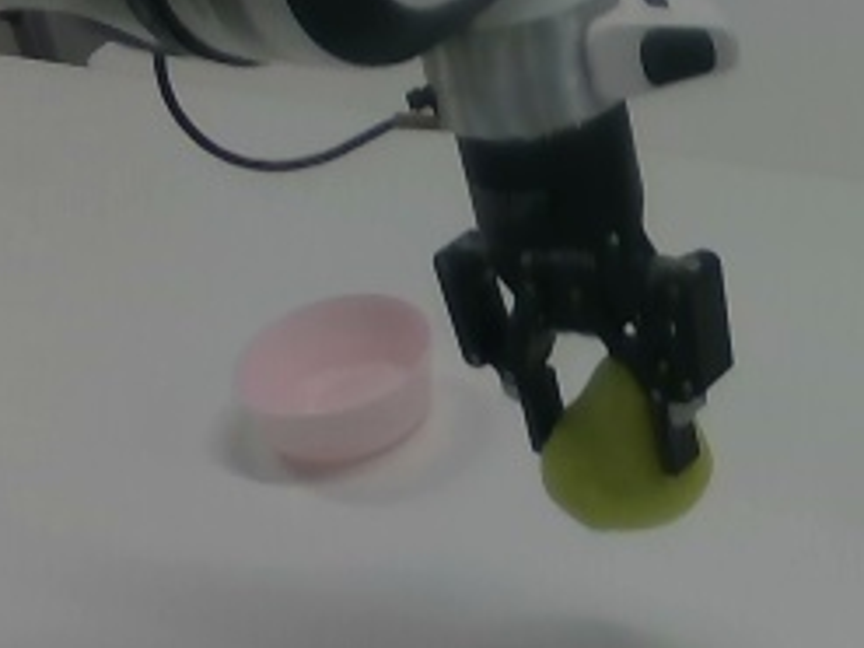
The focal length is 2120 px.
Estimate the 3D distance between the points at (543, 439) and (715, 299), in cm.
12.7
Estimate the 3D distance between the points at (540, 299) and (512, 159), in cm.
8.4
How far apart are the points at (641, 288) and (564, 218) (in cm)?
5.9
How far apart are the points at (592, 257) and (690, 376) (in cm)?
6.6
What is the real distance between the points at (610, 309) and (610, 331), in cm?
0.9
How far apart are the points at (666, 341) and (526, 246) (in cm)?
8.4
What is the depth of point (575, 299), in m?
0.92
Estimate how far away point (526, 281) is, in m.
0.93
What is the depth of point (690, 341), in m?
0.91
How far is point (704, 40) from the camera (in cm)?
88.1
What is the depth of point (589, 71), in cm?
86.8
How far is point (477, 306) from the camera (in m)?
0.97
